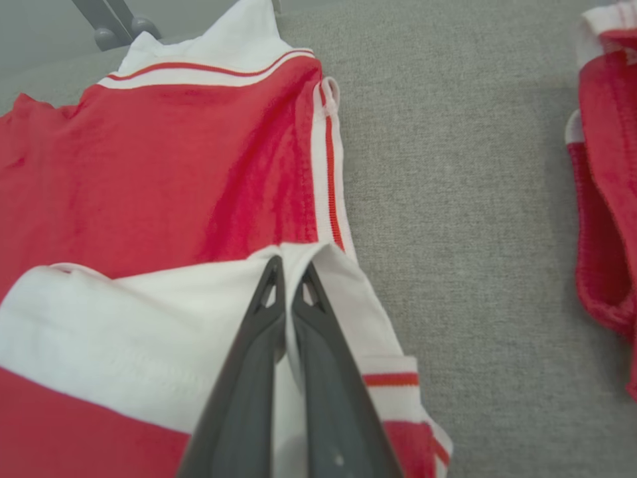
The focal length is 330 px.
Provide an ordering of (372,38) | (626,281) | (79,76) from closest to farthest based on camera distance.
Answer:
(626,281) → (372,38) → (79,76)

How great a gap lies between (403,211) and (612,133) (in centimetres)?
8.0

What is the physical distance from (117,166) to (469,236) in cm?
19.1

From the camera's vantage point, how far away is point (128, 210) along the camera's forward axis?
0.551 ft

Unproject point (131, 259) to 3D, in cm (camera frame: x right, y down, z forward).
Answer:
(-9.6, 1.1, 15.6)

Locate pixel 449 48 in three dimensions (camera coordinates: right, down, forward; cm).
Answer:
(7.6, -11.2, 20.1)

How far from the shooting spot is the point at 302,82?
0.604 feet

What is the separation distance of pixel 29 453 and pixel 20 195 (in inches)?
6.00

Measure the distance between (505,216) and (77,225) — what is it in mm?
217

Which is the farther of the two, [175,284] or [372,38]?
[372,38]

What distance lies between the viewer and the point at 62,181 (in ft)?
0.587

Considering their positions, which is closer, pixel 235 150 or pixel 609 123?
pixel 609 123

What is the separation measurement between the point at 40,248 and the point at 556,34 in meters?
0.322

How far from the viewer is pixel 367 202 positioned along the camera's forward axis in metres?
0.160

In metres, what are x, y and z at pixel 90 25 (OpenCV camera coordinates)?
(-0.381, -0.361, 0.491)

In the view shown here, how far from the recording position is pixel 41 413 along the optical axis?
0.432 feet

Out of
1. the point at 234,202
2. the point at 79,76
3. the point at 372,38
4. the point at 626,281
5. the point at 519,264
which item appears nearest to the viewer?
the point at 626,281

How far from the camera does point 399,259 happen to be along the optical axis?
0.485ft

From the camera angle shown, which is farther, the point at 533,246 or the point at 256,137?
the point at 256,137

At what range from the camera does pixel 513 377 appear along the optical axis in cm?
12.8

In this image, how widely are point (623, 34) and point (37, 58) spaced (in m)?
0.783

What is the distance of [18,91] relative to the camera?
0.247m

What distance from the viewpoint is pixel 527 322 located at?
0.135 metres
